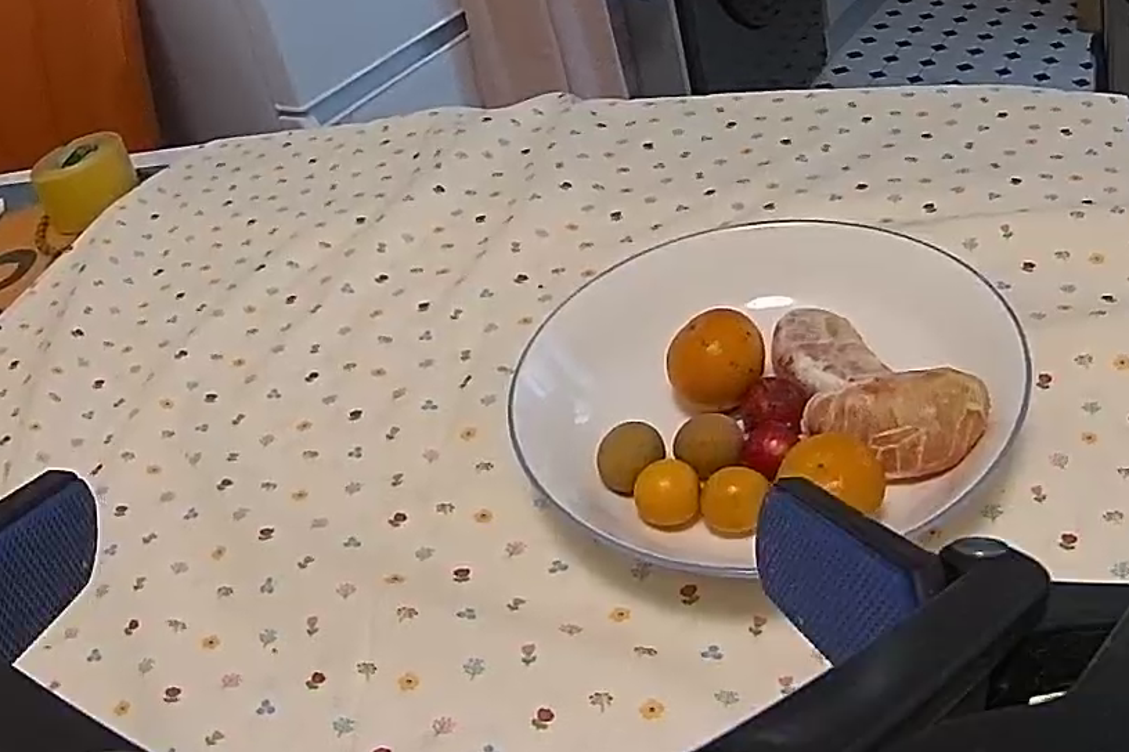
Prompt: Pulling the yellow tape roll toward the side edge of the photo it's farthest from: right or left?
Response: Right

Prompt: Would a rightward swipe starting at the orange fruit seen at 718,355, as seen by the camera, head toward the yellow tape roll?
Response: No

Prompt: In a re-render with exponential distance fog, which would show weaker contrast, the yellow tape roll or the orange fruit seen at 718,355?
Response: The yellow tape roll

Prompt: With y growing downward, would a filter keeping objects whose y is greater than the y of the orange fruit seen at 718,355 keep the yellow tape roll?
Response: No

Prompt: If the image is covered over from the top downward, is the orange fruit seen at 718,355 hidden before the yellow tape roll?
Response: No

